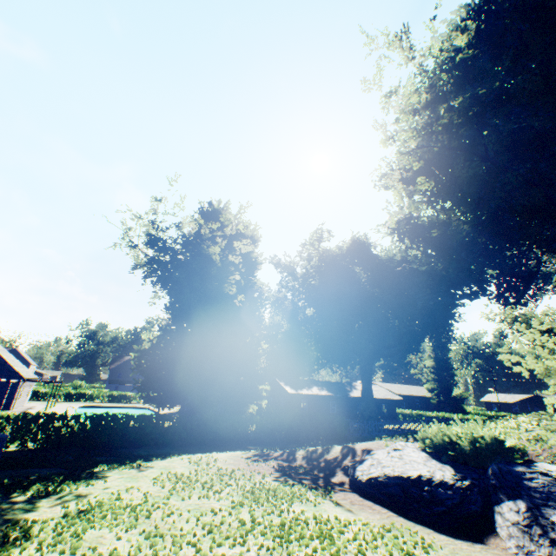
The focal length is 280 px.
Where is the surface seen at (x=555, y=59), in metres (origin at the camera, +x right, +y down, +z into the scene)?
(13.39, -10.54, 13.41)

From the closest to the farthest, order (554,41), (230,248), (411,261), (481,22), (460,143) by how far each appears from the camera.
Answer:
1. (554,41)
2. (481,22)
3. (460,143)
4. (230,248)
5. (411,261)

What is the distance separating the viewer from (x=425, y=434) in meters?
9.38

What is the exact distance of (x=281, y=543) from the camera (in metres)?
5.41

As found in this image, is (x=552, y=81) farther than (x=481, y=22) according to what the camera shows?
No

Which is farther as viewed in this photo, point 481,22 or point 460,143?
point 460,143

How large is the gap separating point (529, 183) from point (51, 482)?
26.3m

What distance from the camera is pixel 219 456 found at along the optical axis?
1229cm

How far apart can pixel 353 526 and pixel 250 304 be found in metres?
25.2

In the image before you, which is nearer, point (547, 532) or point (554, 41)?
point (547, 532)

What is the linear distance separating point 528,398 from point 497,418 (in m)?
87.9

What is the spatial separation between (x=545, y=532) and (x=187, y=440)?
18.0 meters

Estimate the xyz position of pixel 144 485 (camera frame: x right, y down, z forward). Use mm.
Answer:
(-3924, 6096, 8180)

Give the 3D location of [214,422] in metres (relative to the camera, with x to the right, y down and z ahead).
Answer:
(-4.70, 10.65, 20.47)

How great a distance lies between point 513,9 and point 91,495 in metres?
27.8

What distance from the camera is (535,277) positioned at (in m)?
20.5

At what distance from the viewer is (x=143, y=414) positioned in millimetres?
17625

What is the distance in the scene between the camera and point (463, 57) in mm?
13000

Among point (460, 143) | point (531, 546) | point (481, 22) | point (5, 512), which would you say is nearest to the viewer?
point (531, 546)

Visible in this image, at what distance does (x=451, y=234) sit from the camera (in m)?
21.0

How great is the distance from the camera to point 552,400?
2719 mm

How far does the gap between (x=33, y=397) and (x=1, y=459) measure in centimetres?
4355

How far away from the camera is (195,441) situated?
740 inches
